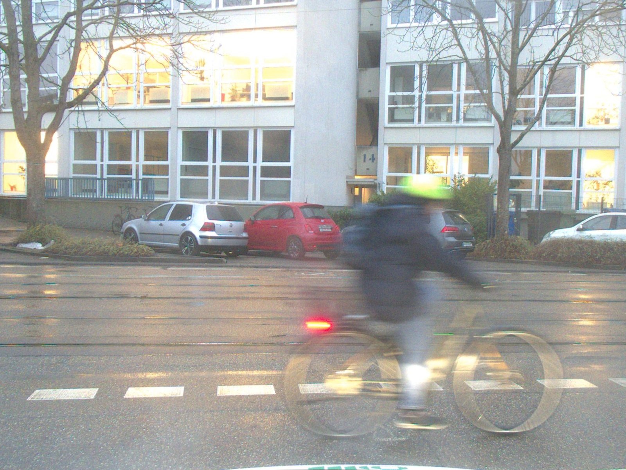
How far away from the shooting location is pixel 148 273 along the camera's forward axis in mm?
12997

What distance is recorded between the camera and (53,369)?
5634 mm

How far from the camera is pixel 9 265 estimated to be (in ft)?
46.5

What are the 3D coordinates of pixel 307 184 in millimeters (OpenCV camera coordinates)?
(-231, -1944, 25335)

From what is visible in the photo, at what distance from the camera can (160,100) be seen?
2716cm

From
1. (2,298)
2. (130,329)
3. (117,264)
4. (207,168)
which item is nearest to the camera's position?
(130,329)

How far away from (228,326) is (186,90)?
21.1 m

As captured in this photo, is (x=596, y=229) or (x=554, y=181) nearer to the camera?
(x=596, y=229)

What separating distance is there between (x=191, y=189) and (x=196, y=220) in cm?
1071

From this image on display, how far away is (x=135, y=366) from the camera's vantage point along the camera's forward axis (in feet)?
19.0

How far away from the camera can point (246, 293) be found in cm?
1013

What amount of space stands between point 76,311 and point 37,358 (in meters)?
2.31

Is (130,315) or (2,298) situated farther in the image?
(2,298)

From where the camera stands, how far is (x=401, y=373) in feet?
13.2

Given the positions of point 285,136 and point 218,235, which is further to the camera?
point 285,136

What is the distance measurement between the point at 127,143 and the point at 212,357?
28.1 m

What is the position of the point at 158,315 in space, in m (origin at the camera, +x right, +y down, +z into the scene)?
(-1.97, 0.98, 8.09)

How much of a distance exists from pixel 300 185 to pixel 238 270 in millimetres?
11068

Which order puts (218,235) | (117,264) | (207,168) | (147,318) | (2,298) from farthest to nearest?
(207,168) → (218,235) → (117,264) → (2,298) → (147,318)

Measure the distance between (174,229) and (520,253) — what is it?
387 inches

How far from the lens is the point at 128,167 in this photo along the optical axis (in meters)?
31.9

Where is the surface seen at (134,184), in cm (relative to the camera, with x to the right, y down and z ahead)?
(-765, -207, 2725)

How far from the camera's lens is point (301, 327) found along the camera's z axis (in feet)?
13.2
